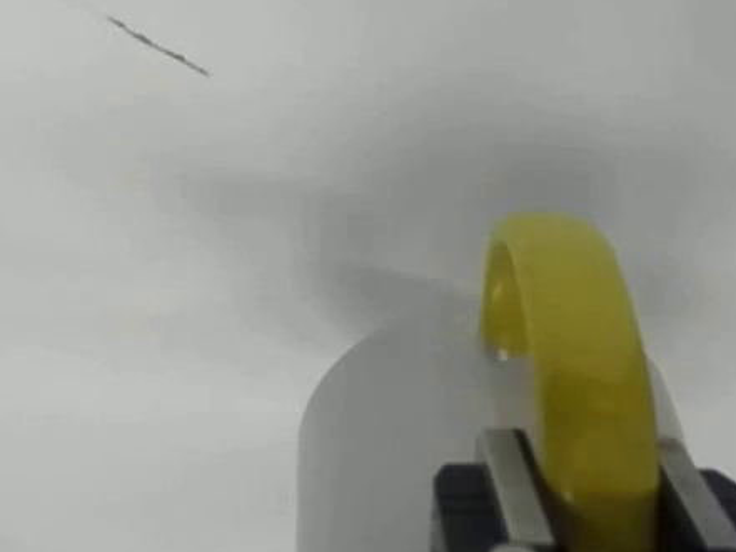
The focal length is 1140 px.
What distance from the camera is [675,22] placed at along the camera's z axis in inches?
8.48

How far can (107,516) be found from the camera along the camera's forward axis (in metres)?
0.308

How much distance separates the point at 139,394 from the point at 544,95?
12.3 centimetres

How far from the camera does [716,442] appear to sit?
28.7cm

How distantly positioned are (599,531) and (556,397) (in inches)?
0.74

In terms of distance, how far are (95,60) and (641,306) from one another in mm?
129

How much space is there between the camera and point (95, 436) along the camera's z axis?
28.8cm

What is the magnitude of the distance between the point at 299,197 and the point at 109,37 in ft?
0.164

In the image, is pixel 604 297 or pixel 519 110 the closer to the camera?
pixel 604 297

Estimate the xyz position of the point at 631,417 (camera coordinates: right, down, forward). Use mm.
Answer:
(36, 19, 154)

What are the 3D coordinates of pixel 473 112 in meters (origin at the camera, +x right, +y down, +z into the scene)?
(0.021, -0.032, 0.228)

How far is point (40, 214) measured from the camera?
0.802 feet

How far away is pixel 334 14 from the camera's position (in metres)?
0.215

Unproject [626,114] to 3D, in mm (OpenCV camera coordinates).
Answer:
(51, -31, 228)

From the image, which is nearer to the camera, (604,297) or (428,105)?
(604,297)

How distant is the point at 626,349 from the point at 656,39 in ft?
0.265

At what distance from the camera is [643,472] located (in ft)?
0.492

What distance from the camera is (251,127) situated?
231 millimetres

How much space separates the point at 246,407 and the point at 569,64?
0.116 meters

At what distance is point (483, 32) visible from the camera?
21.7 centimetres
